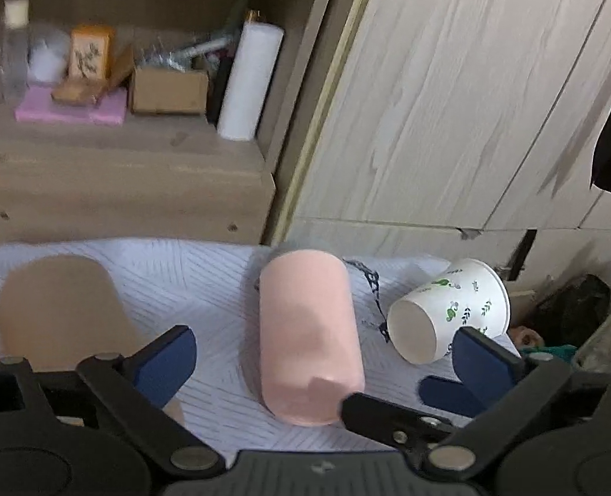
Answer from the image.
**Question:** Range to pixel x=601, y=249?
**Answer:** about 42.5 inches

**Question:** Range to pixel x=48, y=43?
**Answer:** about 22.6 inches

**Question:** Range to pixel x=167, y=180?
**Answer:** about 22.5 inches

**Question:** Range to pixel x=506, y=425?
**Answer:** about 2.6 inches

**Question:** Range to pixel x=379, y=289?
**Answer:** about 14.1 inches

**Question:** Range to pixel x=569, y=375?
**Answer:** about 3.2 inches

